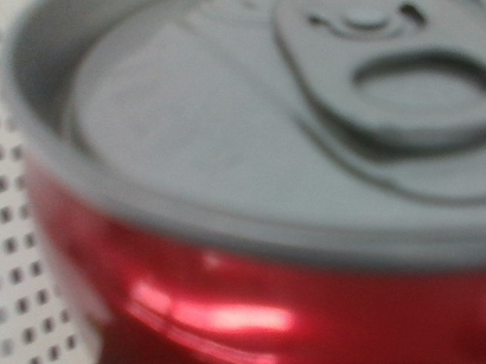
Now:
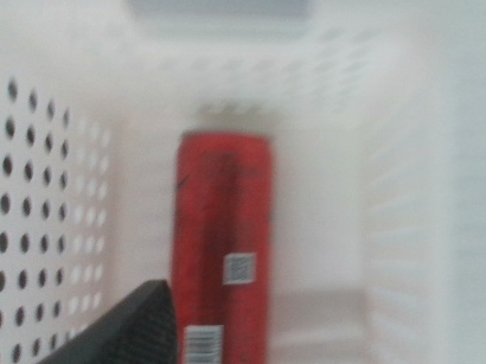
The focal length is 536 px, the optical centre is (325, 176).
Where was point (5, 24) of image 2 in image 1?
out of view
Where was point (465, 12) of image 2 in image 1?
out of view
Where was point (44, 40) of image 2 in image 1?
out of view
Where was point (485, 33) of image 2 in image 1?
out of view
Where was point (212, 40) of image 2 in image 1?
out of view
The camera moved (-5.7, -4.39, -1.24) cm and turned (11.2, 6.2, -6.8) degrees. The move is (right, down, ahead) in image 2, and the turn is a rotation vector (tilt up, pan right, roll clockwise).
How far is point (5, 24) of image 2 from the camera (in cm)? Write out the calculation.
In image 1: out of view, so can't triangulate
Depth by eye ≈ 21.1 cm
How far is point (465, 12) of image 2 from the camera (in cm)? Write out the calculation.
In image 1: out of view, so can't triangulate
Depth by eye ≈ 38.1 cm
